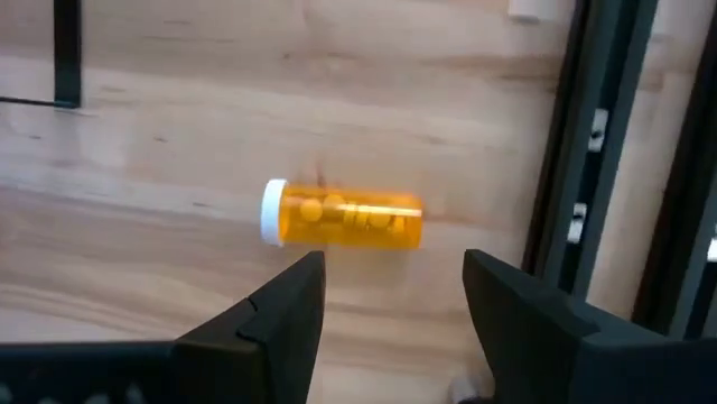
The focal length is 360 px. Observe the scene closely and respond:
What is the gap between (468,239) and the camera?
165 mm

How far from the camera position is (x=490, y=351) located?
0.089 metres

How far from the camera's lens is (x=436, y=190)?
6.40 inches

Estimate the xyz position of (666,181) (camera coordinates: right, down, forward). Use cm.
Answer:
(13.1, -0.9, 15.8)

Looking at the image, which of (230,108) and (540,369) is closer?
(540,369)

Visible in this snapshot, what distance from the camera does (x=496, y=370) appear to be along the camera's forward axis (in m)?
0.086

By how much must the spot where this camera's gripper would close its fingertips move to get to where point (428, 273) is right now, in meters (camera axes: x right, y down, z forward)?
(0.018, 0.014, 0.059)

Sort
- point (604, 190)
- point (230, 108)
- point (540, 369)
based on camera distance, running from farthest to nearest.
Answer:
1. point (230, 108)
2. point (604, 190)
3. point (540, 369)

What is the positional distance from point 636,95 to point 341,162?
0.425 ft

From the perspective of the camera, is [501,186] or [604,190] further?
[501,186]

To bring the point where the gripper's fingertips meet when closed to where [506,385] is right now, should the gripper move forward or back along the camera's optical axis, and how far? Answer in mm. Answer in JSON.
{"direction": "back", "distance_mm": 28}

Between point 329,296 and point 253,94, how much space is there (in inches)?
3.86

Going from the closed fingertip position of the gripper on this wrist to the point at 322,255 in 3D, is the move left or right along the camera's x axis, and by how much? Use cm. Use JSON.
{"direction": "left", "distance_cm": 2.3}

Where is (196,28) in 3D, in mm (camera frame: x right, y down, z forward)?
(-73, -75, 155)

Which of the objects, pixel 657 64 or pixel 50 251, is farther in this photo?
pixel 50 251

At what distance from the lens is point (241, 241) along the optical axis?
0.169 metres

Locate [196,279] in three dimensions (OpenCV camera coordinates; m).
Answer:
(-0.081, 0.037, 0.172)

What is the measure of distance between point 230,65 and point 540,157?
141mm

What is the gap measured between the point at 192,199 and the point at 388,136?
0.094 m

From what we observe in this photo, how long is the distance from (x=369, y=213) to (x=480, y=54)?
0.082 m

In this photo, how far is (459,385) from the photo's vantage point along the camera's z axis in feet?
0.575

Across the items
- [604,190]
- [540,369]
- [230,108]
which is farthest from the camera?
[230,108]

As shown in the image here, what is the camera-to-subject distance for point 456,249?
16.6 centimetres

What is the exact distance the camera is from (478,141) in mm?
159

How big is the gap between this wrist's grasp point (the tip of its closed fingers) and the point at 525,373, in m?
0.045

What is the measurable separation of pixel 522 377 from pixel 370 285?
10.0cm

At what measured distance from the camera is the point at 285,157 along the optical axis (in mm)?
163
